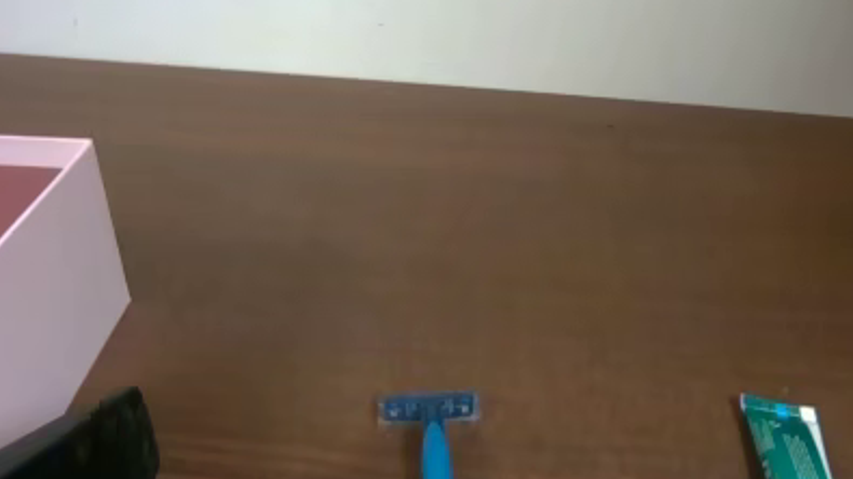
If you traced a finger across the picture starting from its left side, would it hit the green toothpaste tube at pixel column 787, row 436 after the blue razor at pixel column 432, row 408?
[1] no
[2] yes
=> [2]
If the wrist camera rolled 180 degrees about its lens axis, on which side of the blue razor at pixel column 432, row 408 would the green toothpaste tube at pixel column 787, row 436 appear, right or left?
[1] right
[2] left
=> [2]
